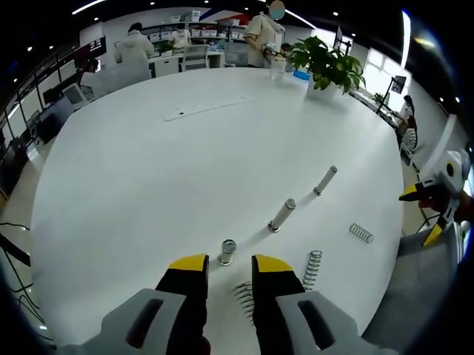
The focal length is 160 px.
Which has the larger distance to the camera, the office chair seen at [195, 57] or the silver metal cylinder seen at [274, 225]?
The office chair.
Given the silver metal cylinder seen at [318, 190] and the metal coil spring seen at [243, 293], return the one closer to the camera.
The metal coil spring.
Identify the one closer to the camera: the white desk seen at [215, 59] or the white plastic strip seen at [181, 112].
The white plastic strip.
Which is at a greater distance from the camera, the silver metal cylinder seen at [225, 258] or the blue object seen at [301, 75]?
The blue object.
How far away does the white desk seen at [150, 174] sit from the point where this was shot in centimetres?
22.9cm.
